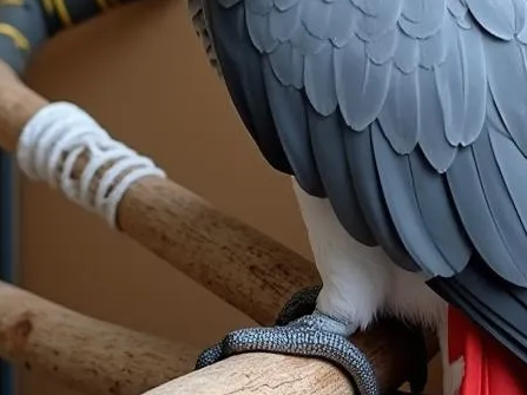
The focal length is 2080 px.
- Planning a pinch grasp on the white rope wrapping on perch at 73,144: how wide is it? No need to be exact.
- about 32 mm
- Distance between the white rope wrapping on perch at 73,144 and the wooden stick at 162,363 please
No need to be exact.
- about 131 mm
